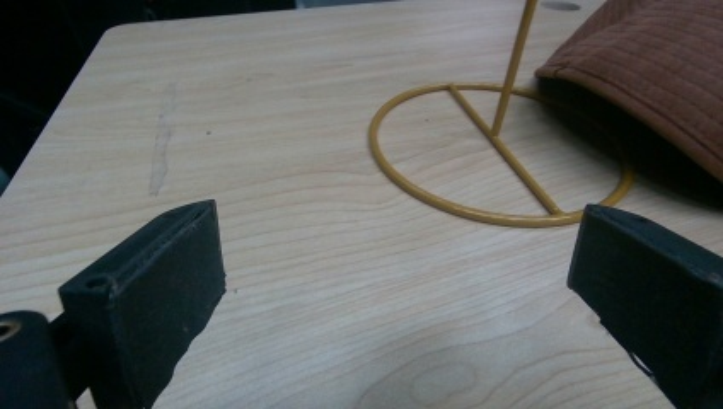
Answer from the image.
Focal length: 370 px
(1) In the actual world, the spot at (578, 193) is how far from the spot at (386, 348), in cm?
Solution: 13.9 cm or so.
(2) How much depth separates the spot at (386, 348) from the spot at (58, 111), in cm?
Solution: My estimate is 13.9 cm.
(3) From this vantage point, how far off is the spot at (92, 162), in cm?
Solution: Maybe 22.7 cm.
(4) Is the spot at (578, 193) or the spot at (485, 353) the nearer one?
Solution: The spot at (485, 353) is closer.
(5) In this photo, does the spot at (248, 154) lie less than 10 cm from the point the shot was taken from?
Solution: Nope.
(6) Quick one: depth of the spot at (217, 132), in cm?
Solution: Maybe 25.3 cm.
